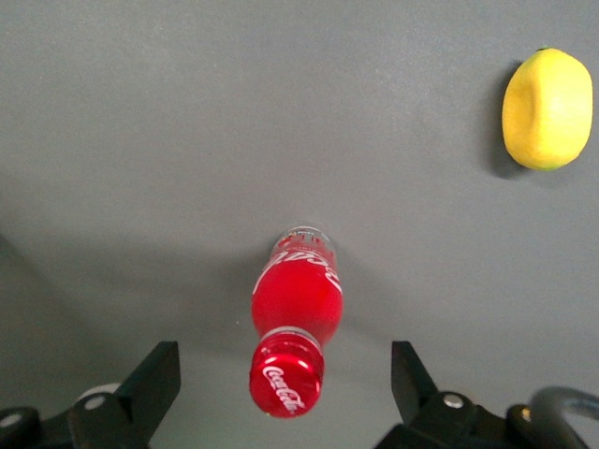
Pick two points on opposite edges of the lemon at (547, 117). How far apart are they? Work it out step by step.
Real size ≈ 8.5 cm
Edge pixels: (547, 48), (547, 169)
Size in the image = 169 - 48 = 121 px
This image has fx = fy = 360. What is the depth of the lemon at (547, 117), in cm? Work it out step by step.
Depth = focal length * real size / size in the image = 360 * 8.5 / 121 = 25.3 cm
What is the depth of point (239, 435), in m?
0.341
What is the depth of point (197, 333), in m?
0.323
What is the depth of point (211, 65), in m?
0.282
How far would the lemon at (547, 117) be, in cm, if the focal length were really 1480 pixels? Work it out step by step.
Depth = focal length * real size / size in the image = 1480 * 8.5 / 121 = 104.0 cm
